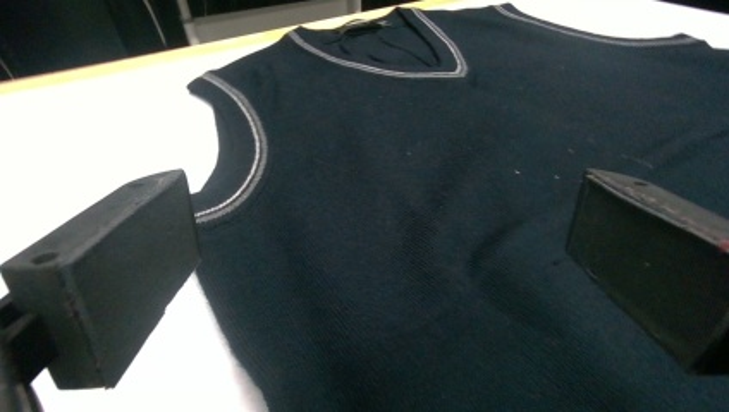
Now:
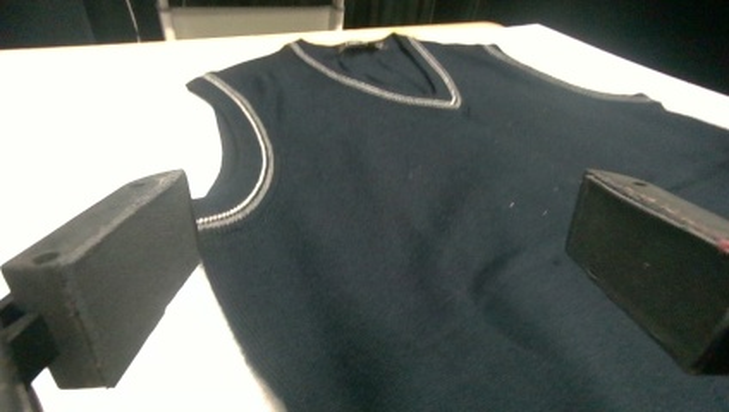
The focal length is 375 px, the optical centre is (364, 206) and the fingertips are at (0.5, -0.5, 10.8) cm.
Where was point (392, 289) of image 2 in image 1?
[382, 270]
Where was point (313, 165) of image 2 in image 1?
[307, 152]
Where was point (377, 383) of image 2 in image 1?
[357, 369]
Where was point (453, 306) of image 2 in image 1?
[446, 284]
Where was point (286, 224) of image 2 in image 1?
[275, 213]
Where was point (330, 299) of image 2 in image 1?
[315, 285]
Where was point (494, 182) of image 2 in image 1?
[499, 151]
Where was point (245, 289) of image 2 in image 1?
[230, 280]
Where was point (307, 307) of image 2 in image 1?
[291, 295]
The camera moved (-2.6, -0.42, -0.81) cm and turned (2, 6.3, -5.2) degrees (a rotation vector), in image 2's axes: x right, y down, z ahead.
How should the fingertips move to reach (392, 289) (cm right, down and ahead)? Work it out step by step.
Match in image 1: (382, 270)
Lens distortion: small
Without the rotation = (382, 270) rotated by (-2, -6.3, 5.2) degrees = (334, 283)
Shift in x = 334 - 392 = -58 px
Pixels from centre = 334 - 364 = -30 px
Depth = (focal length * move right - pixels from centre * move ahead) / shift = (375 * (-2.6) - (-30) * (-0.81)) / (-58) = (-975 - 24.3) / (-58) = -999.3 / (-58) = 17.2 cm
Right of the camera = (x - centre x) * depth / focal length = (392 - 364) * 17.2 / 375 = 1.3 cm
Down from the camera = (y - centre y) * depth / focal length = (289 - 206) * 17.2 / 375 = 3.8 cm
From the fingertips = (right, down, depth) - fingertips = (1.3, 3.8, 17.2) - (0.5, -0.5, 10.8) = (0.8, 4.3, 6.4) cm
Is that point where the fingertips would close? no
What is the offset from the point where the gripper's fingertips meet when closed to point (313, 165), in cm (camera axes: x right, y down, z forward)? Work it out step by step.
Match in image 1: (307, 152)
Lens distortion: small
Without the rotation = (307, 152) rotated by (-2, -6.3, 5.2) degrees = (269, 157)
Shift in x = 269 - 313 = -44 px
Pixels from centre = 269 - 364 = -95 px
Depth = (focal length * move right - pixels from centre * move ahead) / shift = (375 * (-2.6) - (-95) * (-0.81)) / (-44) = (-975 - 76.95) / (-44) = -1051.95 / (-44) = 23.9 cm
Right of the camera = (x - centre x) * depth / focal length = (313 - 364) * 23.9 / 375 = -3.3 cm
Down from the camera = (y - centre y) * depth / focal length = (165 - 206) * 23.9 / 375 = -2.6 cm
From the fingertips = (right, down, depth) - fingertips = (-3.3, -2.6, 23.9) - (0.5, -0.5, 10.8) = (-3.8, -2.1, 13.1) cm
Is that point where the fingertips would close? no
